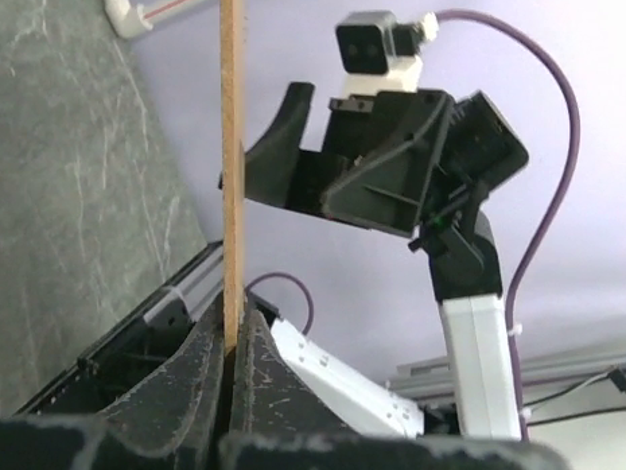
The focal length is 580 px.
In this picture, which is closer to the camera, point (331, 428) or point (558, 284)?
point (331, 428)

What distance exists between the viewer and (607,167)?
0.777 metres

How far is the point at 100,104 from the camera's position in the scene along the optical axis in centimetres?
68.6

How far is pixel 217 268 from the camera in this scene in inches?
34.35

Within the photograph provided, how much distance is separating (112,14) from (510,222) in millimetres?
601

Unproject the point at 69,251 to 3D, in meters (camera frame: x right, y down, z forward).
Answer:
(-0.247, 0.016, 0.569)

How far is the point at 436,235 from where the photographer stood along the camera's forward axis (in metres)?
0.495

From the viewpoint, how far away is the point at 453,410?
2.148 feet

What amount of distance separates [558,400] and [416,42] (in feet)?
2.162

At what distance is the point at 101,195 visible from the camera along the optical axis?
0.645m

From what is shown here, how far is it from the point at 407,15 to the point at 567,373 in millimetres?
548

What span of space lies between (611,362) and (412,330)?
0.900ft

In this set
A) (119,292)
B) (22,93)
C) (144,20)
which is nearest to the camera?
(22,93)

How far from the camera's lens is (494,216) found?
0.821m

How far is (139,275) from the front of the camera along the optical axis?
67.6 cm

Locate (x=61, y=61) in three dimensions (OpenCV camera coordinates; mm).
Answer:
(-283, -196, 634)

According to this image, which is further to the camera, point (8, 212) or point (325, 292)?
point (325, 292)

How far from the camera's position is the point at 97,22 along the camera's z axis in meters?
0.723

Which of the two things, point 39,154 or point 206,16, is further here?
point 206,16

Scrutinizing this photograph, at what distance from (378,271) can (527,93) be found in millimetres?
310

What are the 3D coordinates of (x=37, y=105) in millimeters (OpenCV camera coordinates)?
(-284, -133, 577)

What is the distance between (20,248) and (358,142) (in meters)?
0.316

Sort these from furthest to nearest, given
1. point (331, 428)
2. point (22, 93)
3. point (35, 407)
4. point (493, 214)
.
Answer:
1. point (493, 214)
2. point (22, 93)
3. point (35, 407)
4. point (331, 428)
